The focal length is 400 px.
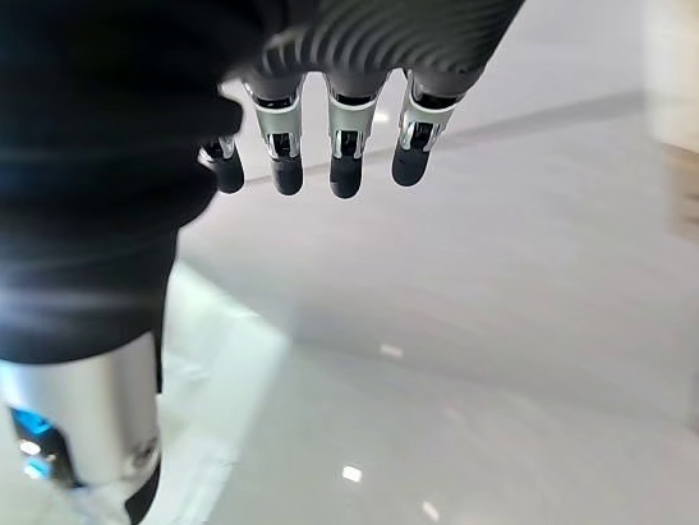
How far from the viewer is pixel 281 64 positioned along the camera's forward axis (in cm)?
8.9

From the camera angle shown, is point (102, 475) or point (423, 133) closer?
point (102, 475)

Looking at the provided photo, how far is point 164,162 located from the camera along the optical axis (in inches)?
2.32

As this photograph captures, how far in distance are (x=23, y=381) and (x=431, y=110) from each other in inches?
5.05

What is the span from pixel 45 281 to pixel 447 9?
8.4cm

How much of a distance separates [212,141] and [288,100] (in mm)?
83

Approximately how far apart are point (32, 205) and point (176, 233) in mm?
21

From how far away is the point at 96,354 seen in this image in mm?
60

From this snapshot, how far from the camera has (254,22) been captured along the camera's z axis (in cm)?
6.5

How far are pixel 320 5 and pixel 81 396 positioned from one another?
80 millimetres

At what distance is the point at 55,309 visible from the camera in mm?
58

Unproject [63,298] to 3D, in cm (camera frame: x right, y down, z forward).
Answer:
(-4.3, 0.5, 5.7)

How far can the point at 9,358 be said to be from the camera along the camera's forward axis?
0.195 ft

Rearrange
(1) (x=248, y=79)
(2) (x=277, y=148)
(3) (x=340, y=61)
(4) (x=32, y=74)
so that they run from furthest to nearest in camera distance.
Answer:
(2) (x=277, y=148)
(1) (x=248, y=79)
(3) (x=340, y=61)
(4) (x=32, y=74)

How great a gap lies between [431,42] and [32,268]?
84 millimetres

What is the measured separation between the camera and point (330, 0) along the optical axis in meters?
0.08

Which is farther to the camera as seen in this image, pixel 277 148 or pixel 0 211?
pixel 277 148

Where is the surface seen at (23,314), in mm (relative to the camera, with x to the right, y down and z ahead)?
(-50, 8, 58)

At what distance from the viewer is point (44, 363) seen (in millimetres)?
59

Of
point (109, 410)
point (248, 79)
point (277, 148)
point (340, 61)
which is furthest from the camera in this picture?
point (277, 148)

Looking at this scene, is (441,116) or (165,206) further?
(441,116)

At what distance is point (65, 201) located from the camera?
0.05m

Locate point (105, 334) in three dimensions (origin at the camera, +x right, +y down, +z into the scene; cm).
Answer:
(-3.9, 1.1, 6.0)
